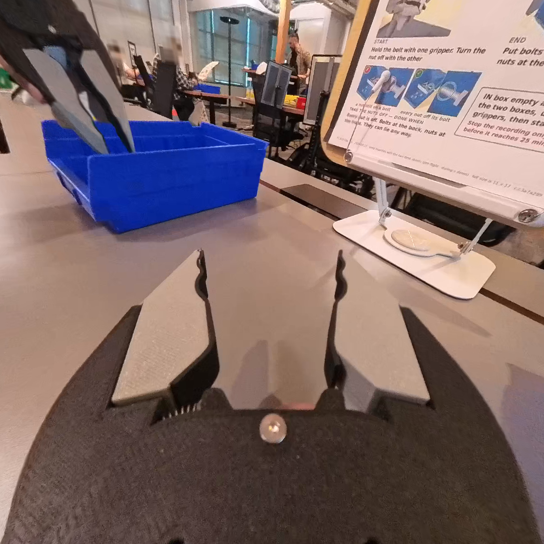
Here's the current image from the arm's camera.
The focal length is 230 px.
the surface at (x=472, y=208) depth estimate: 9.0 in
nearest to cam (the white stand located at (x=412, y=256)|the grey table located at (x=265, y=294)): the grey table
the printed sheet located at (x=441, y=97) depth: 9.3 in
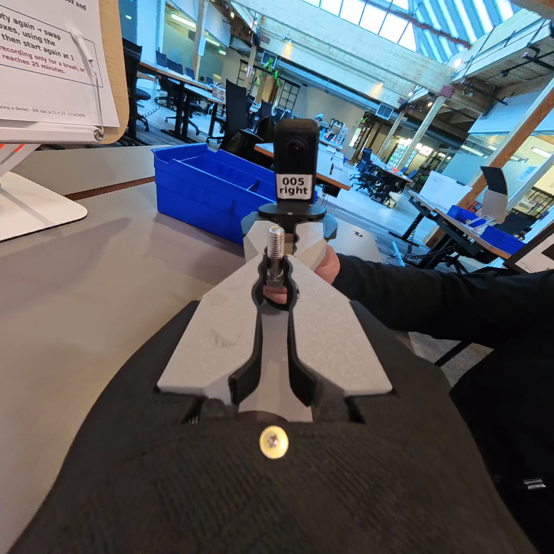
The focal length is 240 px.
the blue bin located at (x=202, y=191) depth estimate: 15.3 in
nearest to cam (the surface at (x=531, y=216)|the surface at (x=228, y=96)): the surface at (x=228, y=96)
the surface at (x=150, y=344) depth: 3.0 in
